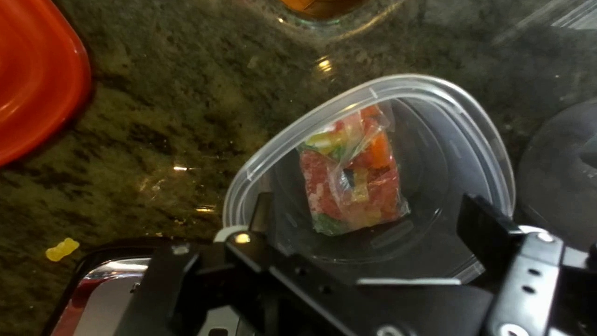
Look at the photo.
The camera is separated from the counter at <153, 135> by 26.2cm.
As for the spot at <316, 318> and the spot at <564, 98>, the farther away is the spot at <564, 98>.
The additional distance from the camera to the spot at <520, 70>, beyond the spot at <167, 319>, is 17.8cm.
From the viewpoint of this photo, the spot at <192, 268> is 9.9cm away.
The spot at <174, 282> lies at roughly 9.2cm from the camera.
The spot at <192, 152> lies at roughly 27.0cm from the camera.
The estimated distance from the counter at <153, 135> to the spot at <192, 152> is 3.1cm.
